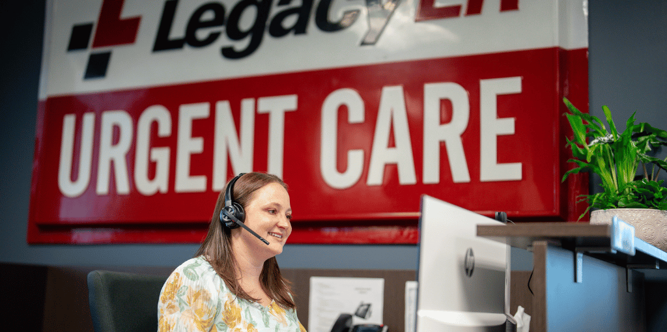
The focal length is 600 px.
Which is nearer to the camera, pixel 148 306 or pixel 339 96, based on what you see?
pixel 148 306

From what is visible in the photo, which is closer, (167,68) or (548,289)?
(548,289)

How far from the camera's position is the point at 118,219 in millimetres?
2654

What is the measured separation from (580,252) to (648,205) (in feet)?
2.34

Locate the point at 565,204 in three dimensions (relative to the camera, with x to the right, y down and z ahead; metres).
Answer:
(0.80, 0.13, 2.07)

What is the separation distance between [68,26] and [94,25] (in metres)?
0.14

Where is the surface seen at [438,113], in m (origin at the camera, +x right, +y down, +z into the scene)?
(0.40, -0.20, 2.28)

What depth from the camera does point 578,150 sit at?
188cm

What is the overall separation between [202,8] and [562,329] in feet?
7.13

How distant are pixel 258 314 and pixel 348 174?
35.7 inches

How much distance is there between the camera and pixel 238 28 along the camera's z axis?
264 cm

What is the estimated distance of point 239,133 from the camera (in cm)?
255

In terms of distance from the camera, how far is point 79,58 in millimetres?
2865

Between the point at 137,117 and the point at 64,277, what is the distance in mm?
772

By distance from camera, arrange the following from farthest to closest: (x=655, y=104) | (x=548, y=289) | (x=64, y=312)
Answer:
(x=64, y=312), (x=655, y=104), (x=548, y=289)

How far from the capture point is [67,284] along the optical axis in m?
2.61

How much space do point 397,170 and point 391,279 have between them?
41 centimetres

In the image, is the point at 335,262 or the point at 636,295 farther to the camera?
the point at 335,262

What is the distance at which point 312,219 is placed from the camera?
7.79 feet

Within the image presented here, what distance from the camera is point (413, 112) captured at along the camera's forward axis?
231 centimetres

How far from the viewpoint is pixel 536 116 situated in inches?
84.4

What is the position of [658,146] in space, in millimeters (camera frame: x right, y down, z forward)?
(1082, -64, 1998)

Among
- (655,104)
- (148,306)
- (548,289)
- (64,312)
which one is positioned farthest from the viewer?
(64,312)
